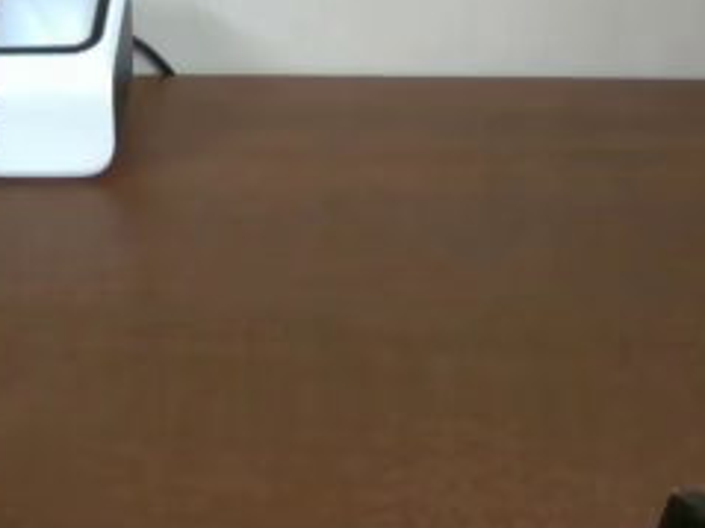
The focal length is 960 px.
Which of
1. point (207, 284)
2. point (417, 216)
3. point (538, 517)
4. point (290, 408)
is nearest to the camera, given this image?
point (538, 517)

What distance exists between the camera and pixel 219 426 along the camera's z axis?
352 mm

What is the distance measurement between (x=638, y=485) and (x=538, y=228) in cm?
16.2

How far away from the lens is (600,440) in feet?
1.176

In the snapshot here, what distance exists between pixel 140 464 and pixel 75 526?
0.033 meters

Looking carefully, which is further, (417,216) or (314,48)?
(314,48)

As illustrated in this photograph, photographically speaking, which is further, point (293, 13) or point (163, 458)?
point (293, 13)

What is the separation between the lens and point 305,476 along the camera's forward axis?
1.098 feet

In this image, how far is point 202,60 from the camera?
2.037 feet

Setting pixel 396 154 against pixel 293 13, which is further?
pixel 293 13

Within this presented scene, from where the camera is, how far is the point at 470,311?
419 mm

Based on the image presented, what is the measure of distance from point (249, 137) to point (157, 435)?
0.791 ft

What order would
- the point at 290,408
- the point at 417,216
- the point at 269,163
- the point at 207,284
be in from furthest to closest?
the point at 269,163
the point at 417,216
the point at 207,284
the point at 290,408

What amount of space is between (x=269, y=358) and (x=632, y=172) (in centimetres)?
24.2

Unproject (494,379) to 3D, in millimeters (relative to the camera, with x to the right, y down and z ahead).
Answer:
(52, 43, 384)

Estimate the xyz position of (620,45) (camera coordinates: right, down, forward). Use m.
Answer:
(0.165, -0.138, 0.625)

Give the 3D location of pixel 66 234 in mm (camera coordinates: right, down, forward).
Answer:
(-140, -14, 453)

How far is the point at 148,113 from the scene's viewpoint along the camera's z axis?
569 millimetres

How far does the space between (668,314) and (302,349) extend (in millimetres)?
153

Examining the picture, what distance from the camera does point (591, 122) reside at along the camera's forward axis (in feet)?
1.896

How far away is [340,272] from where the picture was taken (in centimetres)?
43.8

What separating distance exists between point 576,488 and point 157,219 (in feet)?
0.760

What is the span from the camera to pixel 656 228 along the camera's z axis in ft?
1.580
